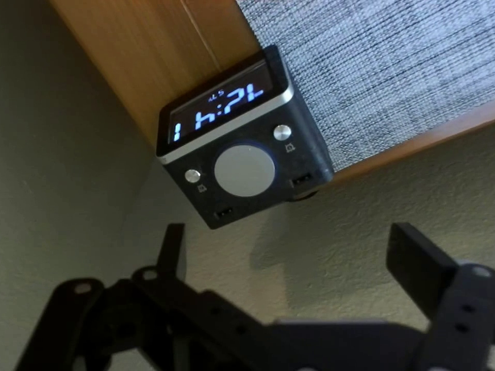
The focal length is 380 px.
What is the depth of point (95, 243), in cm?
59.8
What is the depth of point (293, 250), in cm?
39.3
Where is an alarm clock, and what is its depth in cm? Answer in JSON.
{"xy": [199, 156], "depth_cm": 24.8}
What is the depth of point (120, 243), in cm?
61.8
